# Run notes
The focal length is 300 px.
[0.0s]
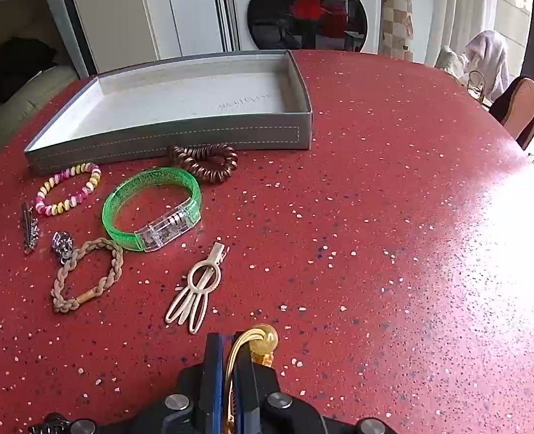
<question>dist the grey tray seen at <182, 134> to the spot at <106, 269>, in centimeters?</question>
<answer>13.1 cm</answer>
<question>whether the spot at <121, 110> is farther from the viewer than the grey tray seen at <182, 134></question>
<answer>yep</answer>
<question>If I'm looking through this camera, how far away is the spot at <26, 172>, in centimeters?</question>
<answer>28.4 cm</answer>
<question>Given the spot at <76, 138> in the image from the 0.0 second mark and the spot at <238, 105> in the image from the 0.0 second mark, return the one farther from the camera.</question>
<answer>the spot at <238, 105> in the image from the 0.0 second mark</answer>
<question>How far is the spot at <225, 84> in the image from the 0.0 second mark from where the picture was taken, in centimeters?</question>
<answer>37.5 cm</answer>
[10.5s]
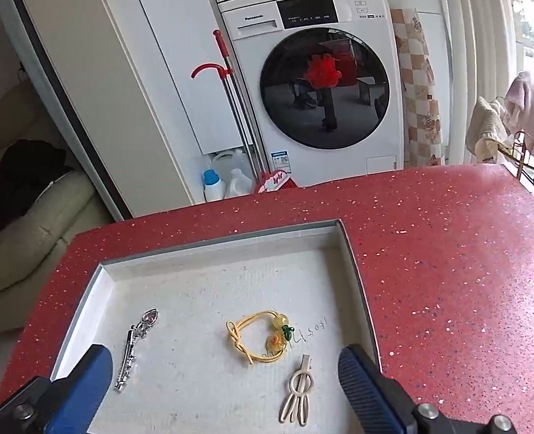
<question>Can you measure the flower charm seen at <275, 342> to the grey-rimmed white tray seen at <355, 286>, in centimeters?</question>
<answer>8.2 cm</answer>
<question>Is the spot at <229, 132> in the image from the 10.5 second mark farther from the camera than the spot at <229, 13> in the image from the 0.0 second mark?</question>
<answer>yep</answer>
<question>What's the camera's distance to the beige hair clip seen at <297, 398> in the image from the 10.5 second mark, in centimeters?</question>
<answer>19.5 cm</answer>
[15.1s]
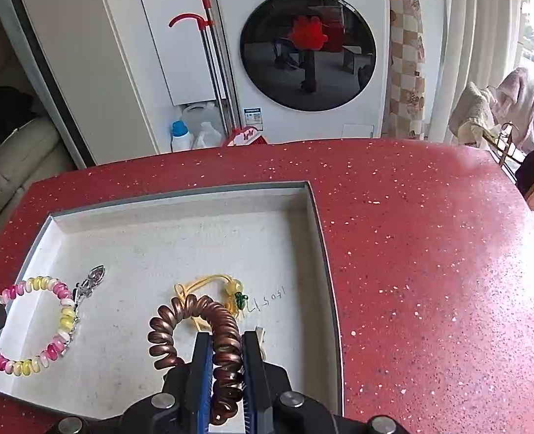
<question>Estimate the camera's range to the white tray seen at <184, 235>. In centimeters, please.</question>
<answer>28.9 cm</answer>
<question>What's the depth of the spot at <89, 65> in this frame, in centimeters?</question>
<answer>72.2 cm</answer>
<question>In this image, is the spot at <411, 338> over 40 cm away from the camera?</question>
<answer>nope</answer>
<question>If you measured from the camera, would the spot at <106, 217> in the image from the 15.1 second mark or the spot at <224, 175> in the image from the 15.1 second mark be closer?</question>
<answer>the spot at <106, 217> in the image from the 15.1 second mark</answer>
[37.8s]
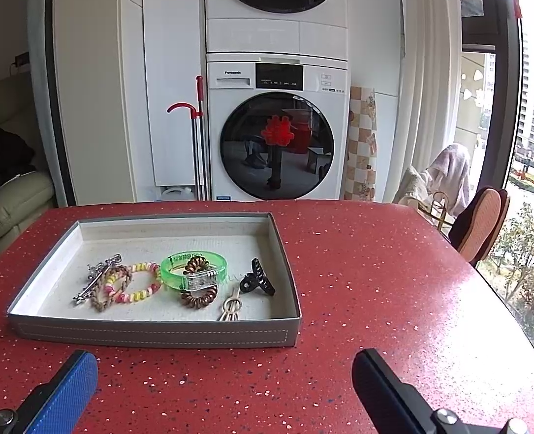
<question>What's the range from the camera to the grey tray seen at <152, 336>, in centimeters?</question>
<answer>23.3 cm</answer>
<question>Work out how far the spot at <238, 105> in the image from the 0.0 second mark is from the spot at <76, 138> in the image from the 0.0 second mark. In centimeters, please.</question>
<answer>17.3 cm</answer>
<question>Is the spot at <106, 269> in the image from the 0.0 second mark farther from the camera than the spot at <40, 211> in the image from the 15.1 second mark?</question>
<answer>nope</answer>
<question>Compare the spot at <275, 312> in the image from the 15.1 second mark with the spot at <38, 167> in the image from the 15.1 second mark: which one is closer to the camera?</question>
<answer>the spot at <275, 312> in the image from the 15.1 second mark</answer>
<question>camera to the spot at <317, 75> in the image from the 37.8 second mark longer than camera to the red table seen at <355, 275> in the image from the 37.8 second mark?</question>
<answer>yep</answer>
